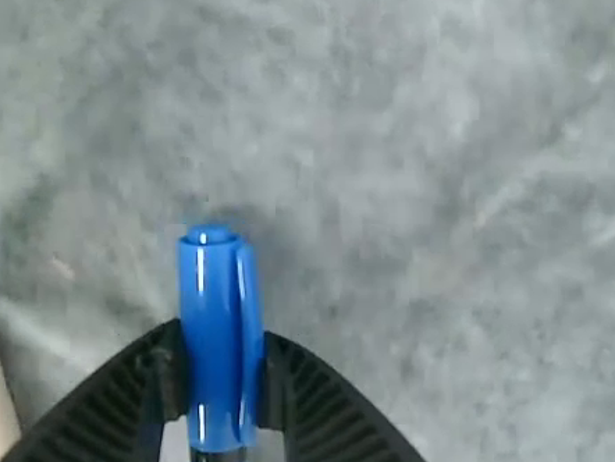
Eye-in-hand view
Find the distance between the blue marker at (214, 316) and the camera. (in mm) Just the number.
109
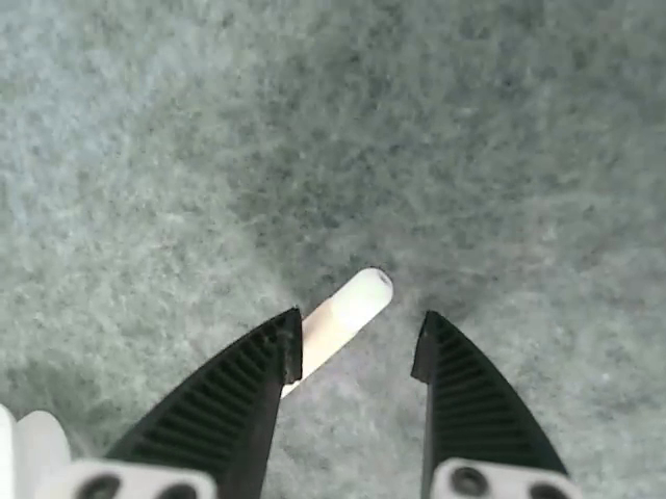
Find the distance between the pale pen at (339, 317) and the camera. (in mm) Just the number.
123
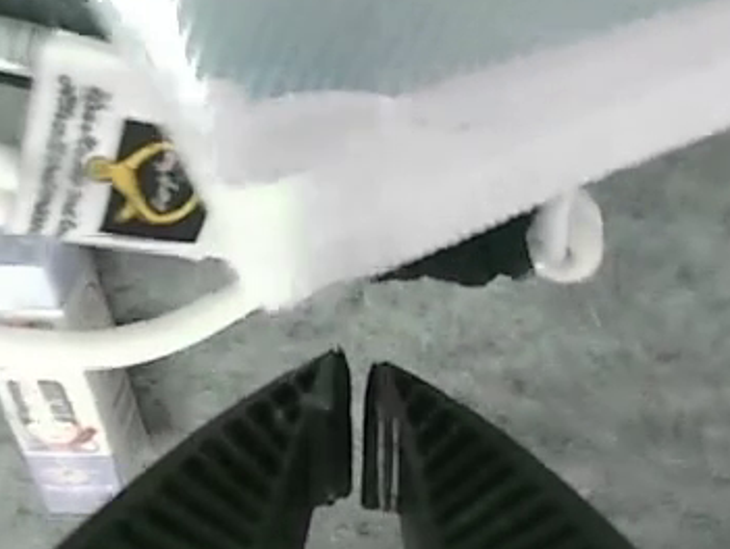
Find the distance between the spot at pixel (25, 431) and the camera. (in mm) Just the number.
168
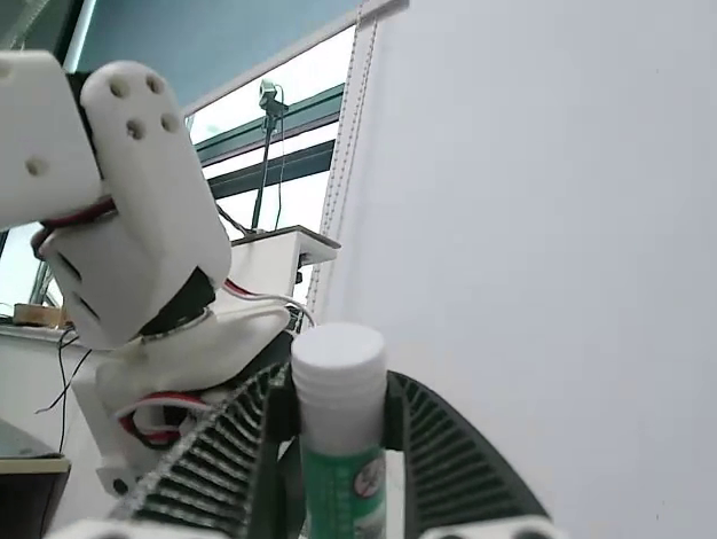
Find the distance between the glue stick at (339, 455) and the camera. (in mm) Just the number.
116
